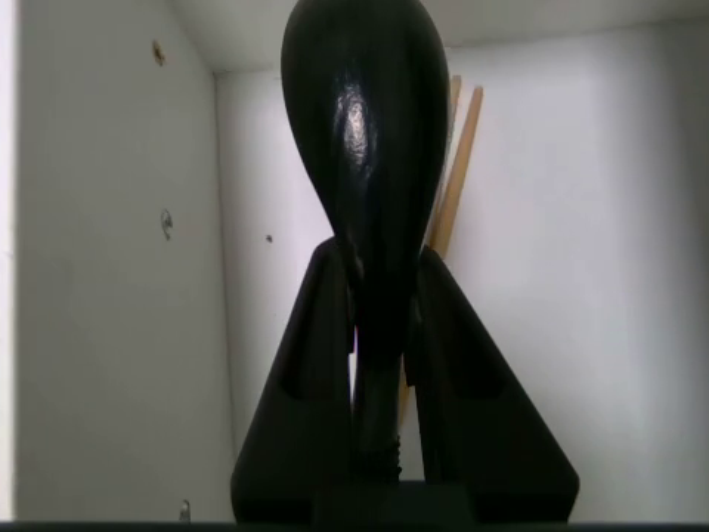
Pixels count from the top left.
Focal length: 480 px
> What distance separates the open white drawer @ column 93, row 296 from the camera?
11.9 cm.
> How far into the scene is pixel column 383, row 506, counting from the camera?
5.8 cm.
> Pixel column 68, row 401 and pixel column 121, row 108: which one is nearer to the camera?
Pixel column 68, row 401.
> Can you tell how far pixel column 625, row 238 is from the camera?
19.1 cm.
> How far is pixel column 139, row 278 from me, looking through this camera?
14.2 cm.
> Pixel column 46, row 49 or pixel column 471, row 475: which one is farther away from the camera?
Pixel column 46, row 49.
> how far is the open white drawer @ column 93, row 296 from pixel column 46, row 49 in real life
5.9 cm.
